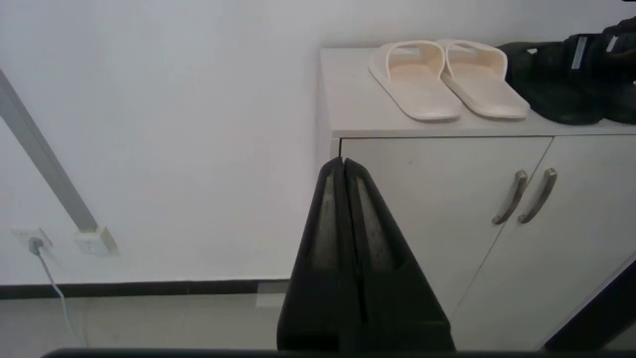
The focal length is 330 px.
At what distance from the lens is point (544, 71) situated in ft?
1.353

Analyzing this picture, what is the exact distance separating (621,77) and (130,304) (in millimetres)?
1157

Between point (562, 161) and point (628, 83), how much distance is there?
13.2 cm

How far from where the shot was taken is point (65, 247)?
804 millimetres

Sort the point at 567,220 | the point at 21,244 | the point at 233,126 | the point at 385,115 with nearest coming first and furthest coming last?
the point at 385,115, the point at 567,220, the point at 233,126, the point at 21,244

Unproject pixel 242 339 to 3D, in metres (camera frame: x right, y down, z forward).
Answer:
(-0.198, 0.424, 0.876)

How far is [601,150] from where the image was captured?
374 millimetres

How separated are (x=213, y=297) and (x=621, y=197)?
93.6 cm

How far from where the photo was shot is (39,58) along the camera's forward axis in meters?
0.524

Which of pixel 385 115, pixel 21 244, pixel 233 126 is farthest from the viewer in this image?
pixel 21 244

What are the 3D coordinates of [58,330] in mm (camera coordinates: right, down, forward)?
(-699, 399, 868)

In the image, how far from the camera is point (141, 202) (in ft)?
2.379

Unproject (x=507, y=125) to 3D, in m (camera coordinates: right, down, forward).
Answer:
(0.208, -0.063, 0.348)

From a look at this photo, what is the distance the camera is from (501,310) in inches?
23.80

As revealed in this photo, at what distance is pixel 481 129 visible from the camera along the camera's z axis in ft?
1.127

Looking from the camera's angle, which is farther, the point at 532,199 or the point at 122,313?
the point at 122,313

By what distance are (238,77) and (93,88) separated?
251 millimetres

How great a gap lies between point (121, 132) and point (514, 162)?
653 mm

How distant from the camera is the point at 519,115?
348 millimetres

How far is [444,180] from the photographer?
38.2 cm

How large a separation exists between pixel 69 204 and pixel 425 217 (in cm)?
73.7

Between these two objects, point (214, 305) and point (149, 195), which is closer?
point (149, 195)

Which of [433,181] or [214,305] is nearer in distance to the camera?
[433,181]
